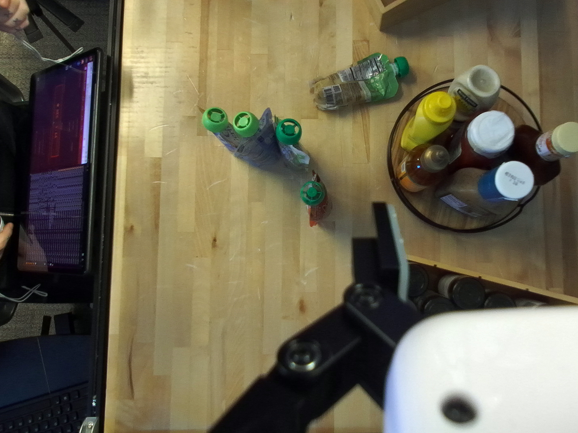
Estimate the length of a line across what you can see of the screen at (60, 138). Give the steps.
Physical size ≈ 35.0 cm
Endpoints: (51, 270), (65, 65)
Size in pixels = √((65 - 51)² + (270 - 65)²) = 205 px
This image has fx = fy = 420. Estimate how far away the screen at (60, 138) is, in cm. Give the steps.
Distance = focal length × physical size / size in pixels = 420 × 35.0 / 205 = 71.7 cm
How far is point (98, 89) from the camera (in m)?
0.676
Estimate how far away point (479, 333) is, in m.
0.087
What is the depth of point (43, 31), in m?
1.581
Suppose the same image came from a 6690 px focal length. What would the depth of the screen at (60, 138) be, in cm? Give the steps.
Distance = focal length × physical size / size in pixels = 6690 × 35.0 / 205 = 1142.2 cm
